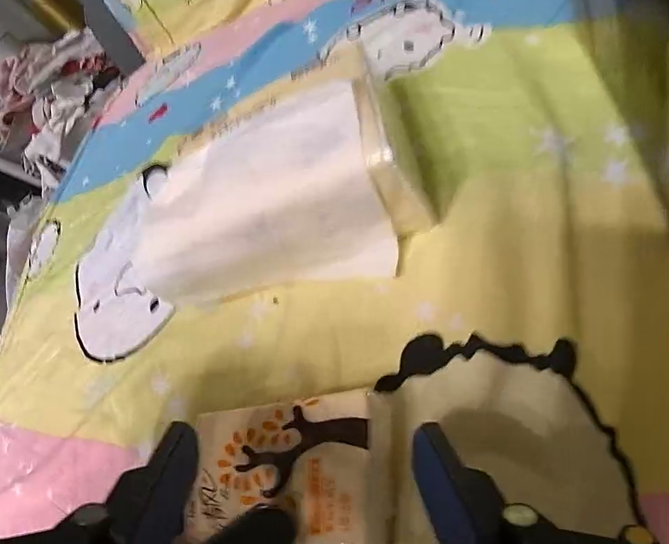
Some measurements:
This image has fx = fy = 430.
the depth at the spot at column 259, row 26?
15.2 inches from the camera.

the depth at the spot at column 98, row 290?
11.2 inches from the camera.

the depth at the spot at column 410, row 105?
8.5 inches from the camera.

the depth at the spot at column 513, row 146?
6.8 inches from the camera.

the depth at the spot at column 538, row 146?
6.5 inches from the camera.

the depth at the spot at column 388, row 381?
5.9 inches from the camera.

